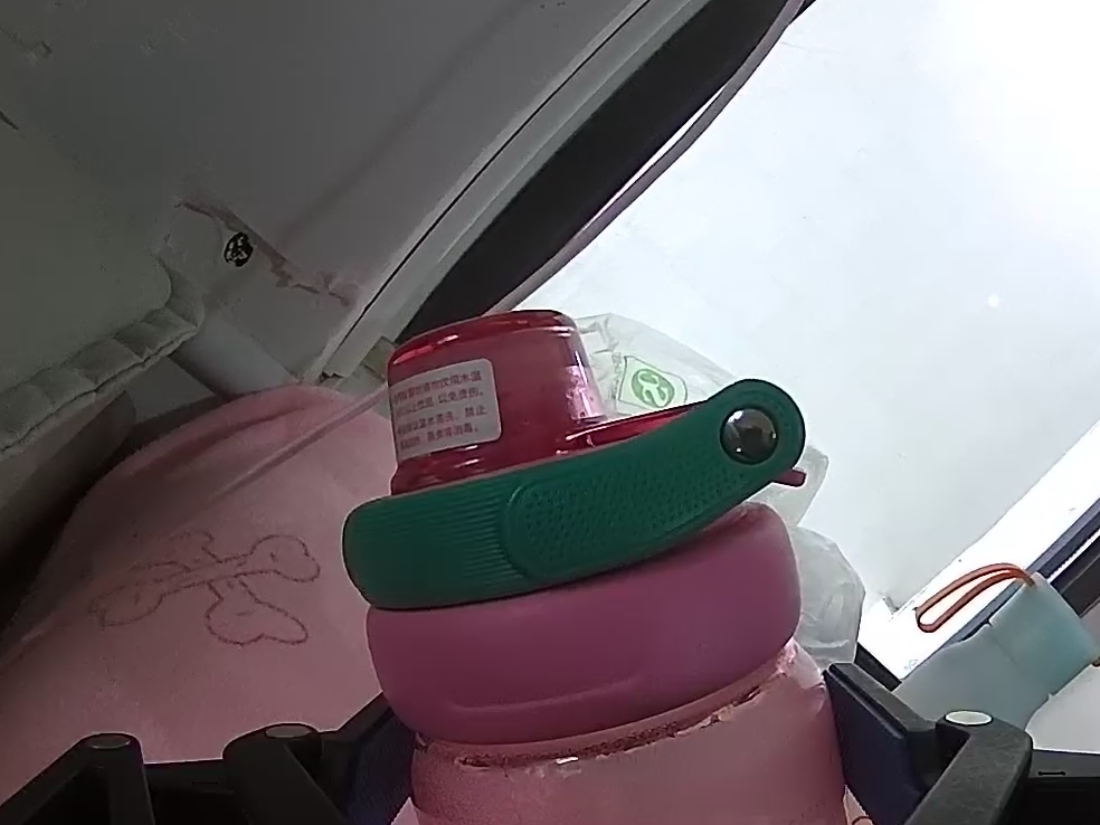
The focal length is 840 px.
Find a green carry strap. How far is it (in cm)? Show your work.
Location: (512, 532)
Edges: (563, 456), (600, 572)
Span in pixels = √((600 - 563)² + (572 - 456)²) = 122 px
Physical span ≈ 1.4 cm
Distance = focal length × physical span / span in pixels = 840 × 1.4 / 122 = 9.6 cm
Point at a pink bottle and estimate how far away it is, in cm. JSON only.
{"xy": [624, 739], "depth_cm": 10.2}
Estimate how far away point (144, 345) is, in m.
0.204
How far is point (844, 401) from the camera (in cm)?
56.2
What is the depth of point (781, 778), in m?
0.109
